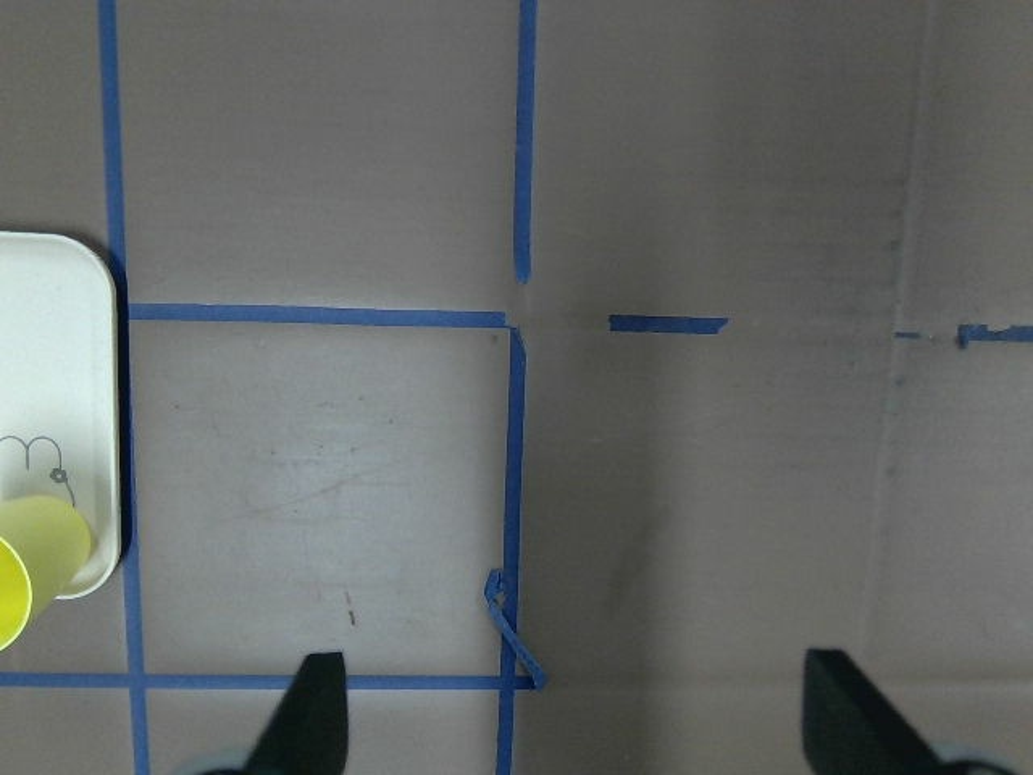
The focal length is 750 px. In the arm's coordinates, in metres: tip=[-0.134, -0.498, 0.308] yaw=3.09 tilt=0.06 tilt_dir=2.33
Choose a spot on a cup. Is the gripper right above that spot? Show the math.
Cup: at (44, 536)
Spot straight below the gripper: (519, 410)
Error right in the image ≈ -0.266 m
Error up in the image ≈ -0.057 m
Image right, in the arm's axes = (cos(yaw), sin(yaw)) = (cos(3.09), sin(3.09)) = (-0.999, 0.052)
Image up, in the arm's axes = (-sin(yaw), cos(yaw)) = (-0.052, -0.999)
Move = error right × image right + error up × image up = -0.266 × (-0.999, 0.052) + (-0.057) × (-0.052, -0.999) = (0.269, 0.043) m
New position = tip + move = (-0.134, -0.498) + (0.269, 0.043) = (0.135, -0.455) m
Distance to move = √(0.269² + 0.043²) = 0.272 m
Lined up (within 0.02 m)? 0.272 ≥ 0.02, so no
